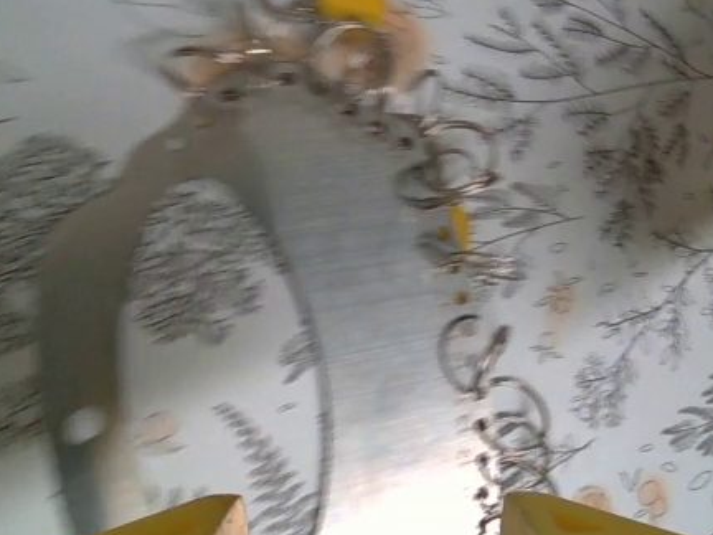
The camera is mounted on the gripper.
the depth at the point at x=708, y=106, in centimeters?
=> 23.9
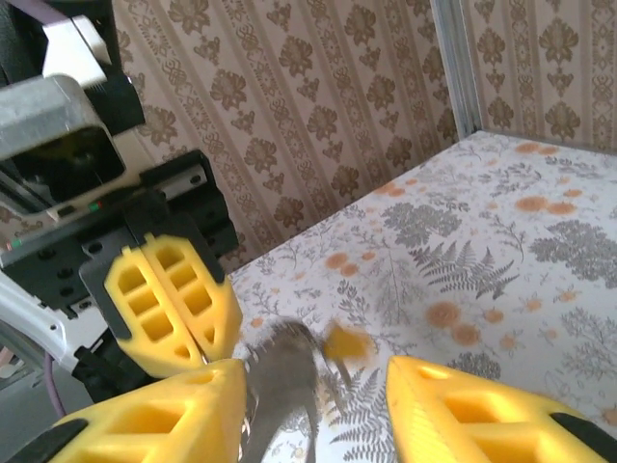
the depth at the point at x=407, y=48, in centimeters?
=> 76.6
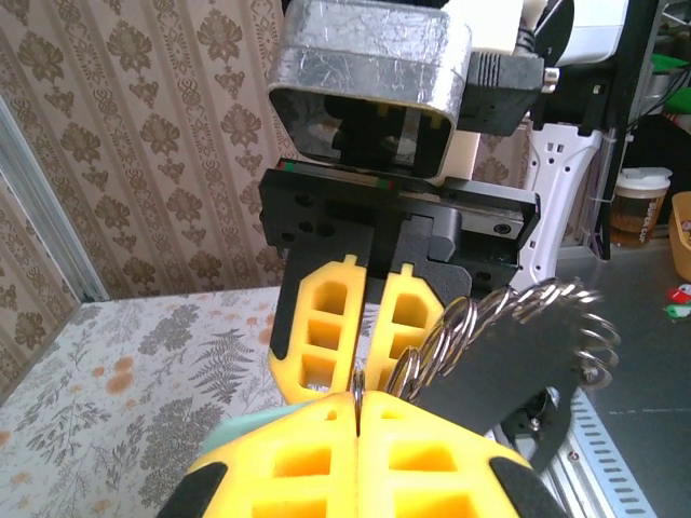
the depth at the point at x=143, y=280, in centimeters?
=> 88.5
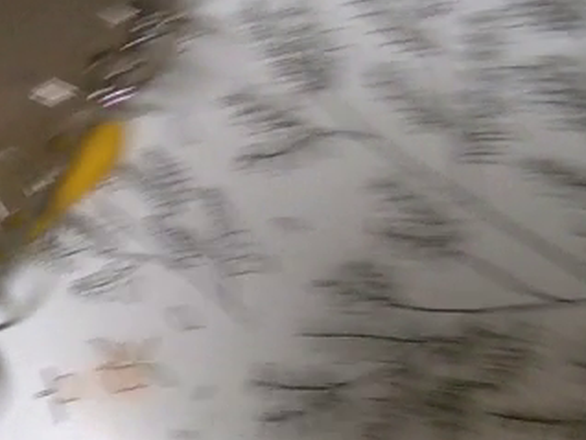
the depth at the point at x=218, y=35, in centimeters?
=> 14.3
